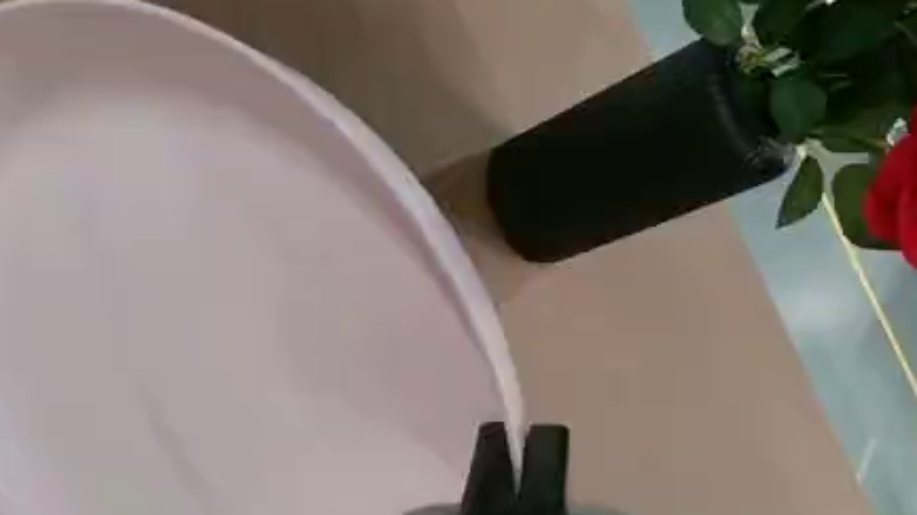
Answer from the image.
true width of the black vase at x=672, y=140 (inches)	3.5
